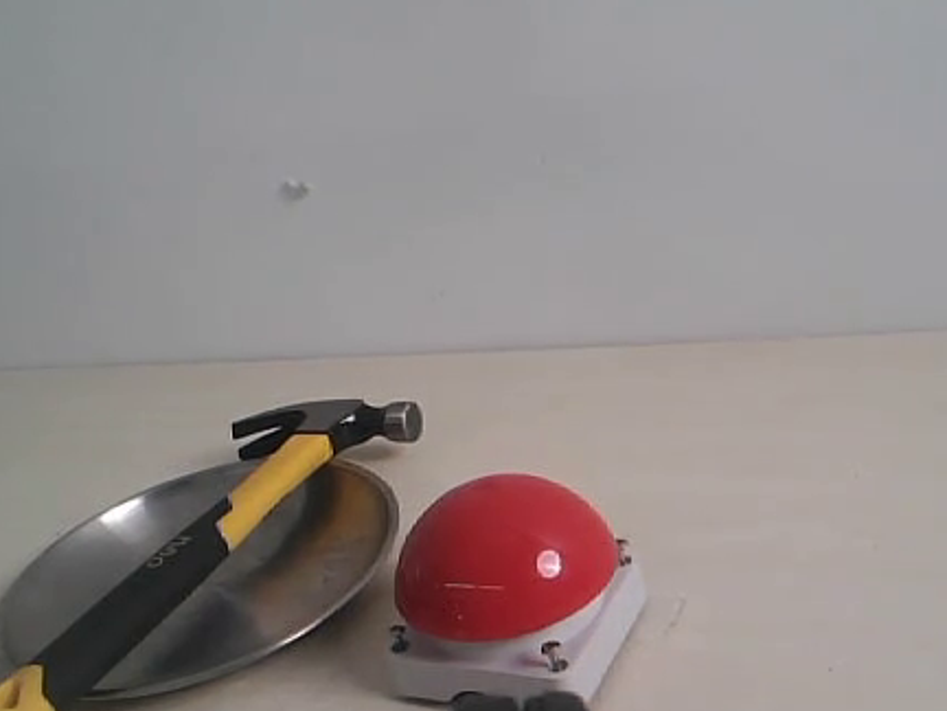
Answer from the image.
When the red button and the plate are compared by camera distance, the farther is the plate.
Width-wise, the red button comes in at 89 millimetres.
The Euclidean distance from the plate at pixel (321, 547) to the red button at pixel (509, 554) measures 177 millimetres.
